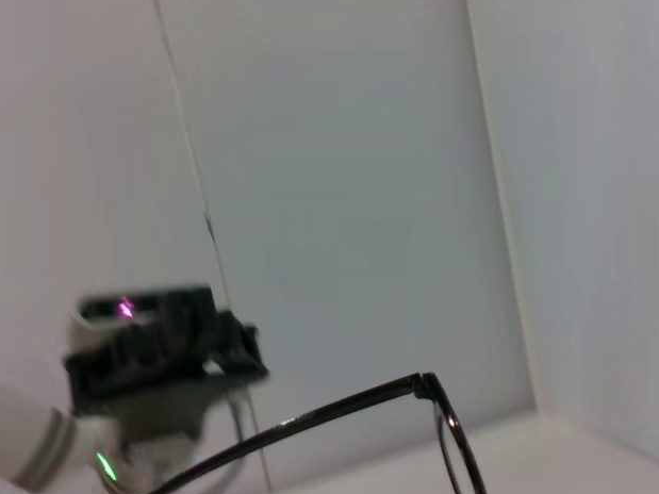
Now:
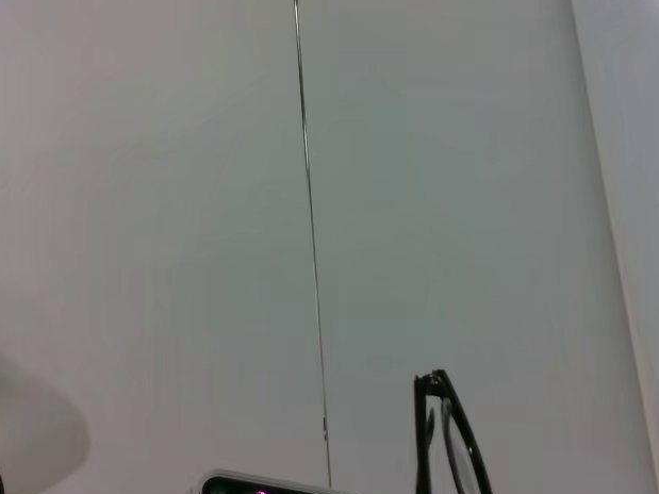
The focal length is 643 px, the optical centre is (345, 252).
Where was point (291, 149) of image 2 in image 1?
out of view
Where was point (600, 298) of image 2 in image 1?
[457, 79]
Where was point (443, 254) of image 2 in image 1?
[306, 49]
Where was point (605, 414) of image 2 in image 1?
[460, 186]
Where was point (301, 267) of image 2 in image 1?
[161, 76]
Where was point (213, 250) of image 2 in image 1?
[60, 66]
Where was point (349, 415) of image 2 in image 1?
[232, 217]
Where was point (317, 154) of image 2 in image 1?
out of view
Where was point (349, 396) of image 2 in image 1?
[230, 200]
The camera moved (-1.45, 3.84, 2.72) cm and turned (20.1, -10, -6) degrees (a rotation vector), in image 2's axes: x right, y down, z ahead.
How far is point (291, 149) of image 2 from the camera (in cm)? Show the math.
Match in image 1: out of view, so can't triangulate
Depth: about 78.5 cm
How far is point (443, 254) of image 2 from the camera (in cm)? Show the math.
Match in image 1: (306, 49)
Lens distortion: small
Corrected for the turn = (306, 49) rotated by (-20.1, 10, 6) degrees = (428, 284)
Parallax in y = 284 - 254 = 30 px
Pixels from centre = 284 - 252 = 32 px
Depth = (focal length * move down - pixels from centre * move ahead) / parallax = (643 * 3.84 - 32 * 2.72) / 30 = (2469.12 - 87.04) / 30 = 2382.08 / 30 = 79.4 cm
